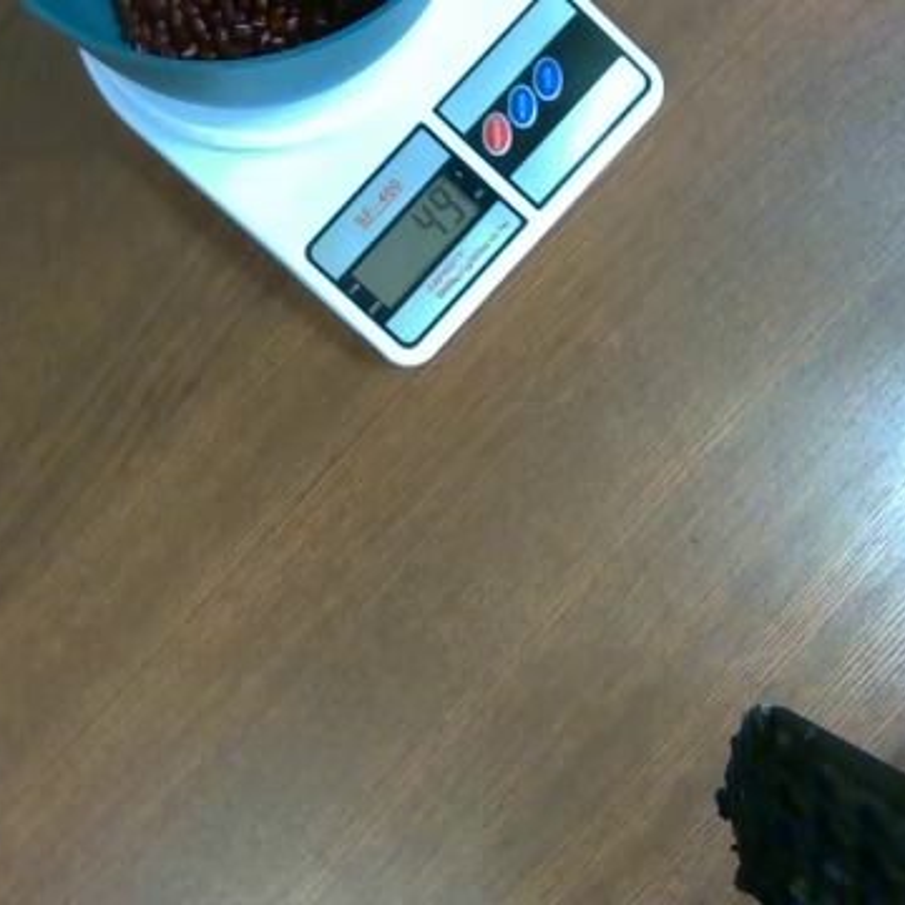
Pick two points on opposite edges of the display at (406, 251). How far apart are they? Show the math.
Actual size ≈ 5.2 cm
Edge pixels: (371, 290), (463, 191)
Size in the image = √((463 - 371)² + (290 - 191)²) = 135 px
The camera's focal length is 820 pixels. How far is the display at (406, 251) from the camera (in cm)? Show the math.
Depth = focal length × actual size / size in the image = 820 × 5.2 / 135 = 31.6 cm
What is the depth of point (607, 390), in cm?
32.2
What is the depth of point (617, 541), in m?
0.318
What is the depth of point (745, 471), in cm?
31.7
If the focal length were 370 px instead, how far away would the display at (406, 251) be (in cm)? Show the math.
Depth = focal length × actual size / size in the image = 370 × 5.2 / 135 = 14.3 cm
